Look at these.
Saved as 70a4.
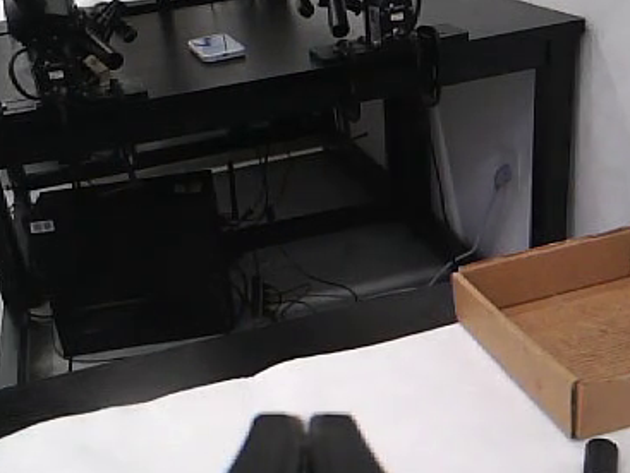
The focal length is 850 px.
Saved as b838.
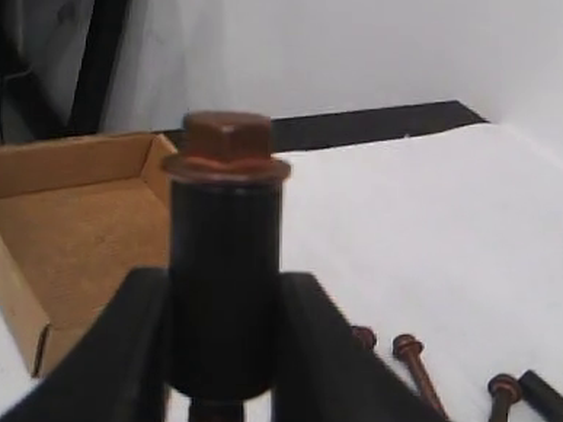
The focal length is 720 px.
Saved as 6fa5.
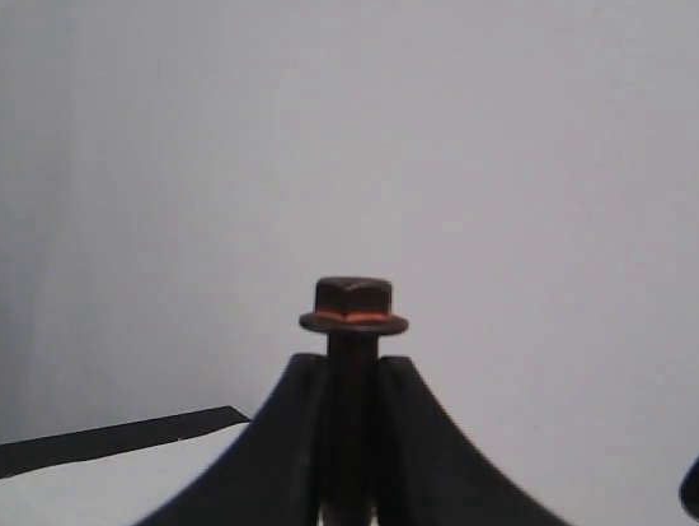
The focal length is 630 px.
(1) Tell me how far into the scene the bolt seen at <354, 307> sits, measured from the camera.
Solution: ~0.11 m
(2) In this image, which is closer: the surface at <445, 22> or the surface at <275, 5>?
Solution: The surface at <445, 22>
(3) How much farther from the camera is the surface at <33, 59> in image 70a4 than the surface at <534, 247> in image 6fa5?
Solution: 0.53 m
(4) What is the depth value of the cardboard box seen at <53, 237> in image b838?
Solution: ~0.46 m
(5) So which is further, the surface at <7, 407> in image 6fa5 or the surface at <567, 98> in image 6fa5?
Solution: The surface at <7, 407> in image 6fa5
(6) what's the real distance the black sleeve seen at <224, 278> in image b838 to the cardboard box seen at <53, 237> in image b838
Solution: ~0.38 m
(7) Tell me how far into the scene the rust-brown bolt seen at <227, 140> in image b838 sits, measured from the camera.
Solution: ~0.11 m
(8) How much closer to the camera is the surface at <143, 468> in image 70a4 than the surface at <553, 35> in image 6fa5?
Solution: 0.21 m
